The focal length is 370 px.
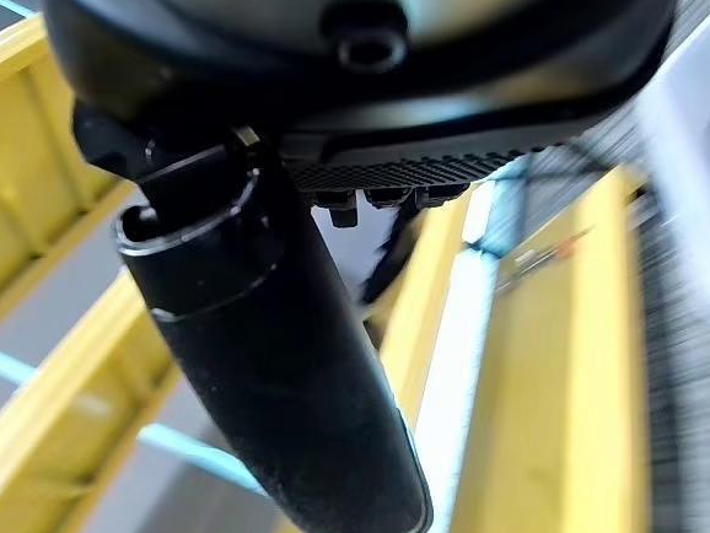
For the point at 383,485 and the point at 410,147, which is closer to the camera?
the point at 410,147

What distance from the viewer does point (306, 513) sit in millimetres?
83

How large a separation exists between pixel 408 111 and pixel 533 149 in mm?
26

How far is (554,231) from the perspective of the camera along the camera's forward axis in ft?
3.570

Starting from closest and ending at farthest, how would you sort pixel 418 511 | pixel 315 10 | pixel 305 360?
pixel 315 10 → pixel 305 360 → pixel 418 511

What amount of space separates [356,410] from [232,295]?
0.115 ft

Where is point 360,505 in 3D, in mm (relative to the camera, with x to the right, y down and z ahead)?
(1, 56, 84)

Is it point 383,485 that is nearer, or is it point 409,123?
point 409,123

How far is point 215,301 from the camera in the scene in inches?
2.35

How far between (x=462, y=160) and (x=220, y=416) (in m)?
0.067

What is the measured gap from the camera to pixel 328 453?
0.075m

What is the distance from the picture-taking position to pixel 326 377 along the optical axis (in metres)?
0.070

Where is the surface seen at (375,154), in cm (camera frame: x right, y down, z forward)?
(0.4, -1.9, 6.4)

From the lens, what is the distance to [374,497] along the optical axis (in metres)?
0.084

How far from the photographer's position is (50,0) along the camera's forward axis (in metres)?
0.044

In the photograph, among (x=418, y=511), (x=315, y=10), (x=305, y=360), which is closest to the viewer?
(x=315, y=10)

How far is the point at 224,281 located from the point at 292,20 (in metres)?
0.037

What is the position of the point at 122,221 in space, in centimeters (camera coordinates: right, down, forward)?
(-3.8, -0.7, 6.0)

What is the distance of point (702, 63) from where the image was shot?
0.471 metres

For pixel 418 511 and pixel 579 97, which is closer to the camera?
pixel 579 97

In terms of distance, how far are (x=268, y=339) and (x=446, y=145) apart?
45 millimetres

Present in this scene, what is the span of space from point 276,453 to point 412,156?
0.207 feet

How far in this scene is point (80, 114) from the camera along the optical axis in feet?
0.178
